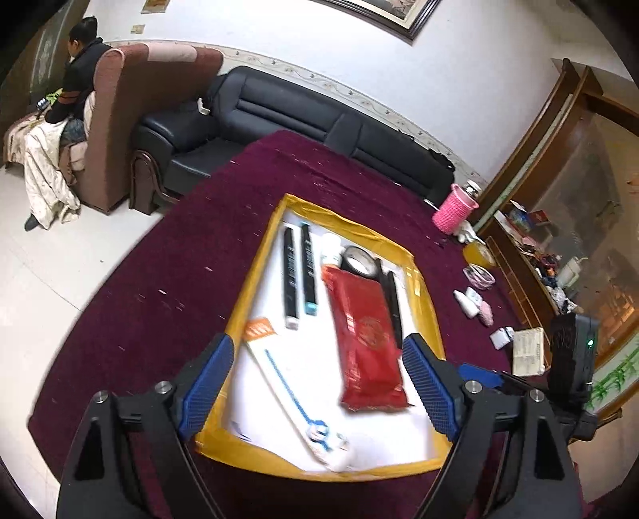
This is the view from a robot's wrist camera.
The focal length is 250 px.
Okay, pixel (483, 237) versus the small white bottle at (465, 303): which one's closer to the camera?
(A) pixel (483, 237)
(B) the small white bottle at (465, 303)
=> B
Pixel (208, 207) or the pink cup at (455, 209), which one's closer?
(A) pixel (208, 207)
(B) the pink cup at (455, 209)
=> A
Please report the distance between the lens and the pink puff at (485, 313).
(A) 42.3 centimetres
(B) 29.7 centimetres
=> A
How far is the yellow-rimmed white tray at (256, 275) from where the picture was taken?
(A) 39.9 centimetres
(B) 142.0 centimetres
(C) 21.1 centimetres
(D) 75.3 centimetres
=> C
Distance of the black sofa at (280, 116) from the lens?
(A) 128.6 centimetres
(B) 232.0 centimetres
=> A
Need depth of the long white ointment box at (291, 391) from the camera.
(A) 17.4 centimetres
(B) 38.2 centimetres
=> A
From the camera, how far is pixel (376, 141)?
(A) 210.3 centimetres
(B) 93.2 centimetres
(C) 140.0 centimetres
(D) 62.0 centimetres
=> C
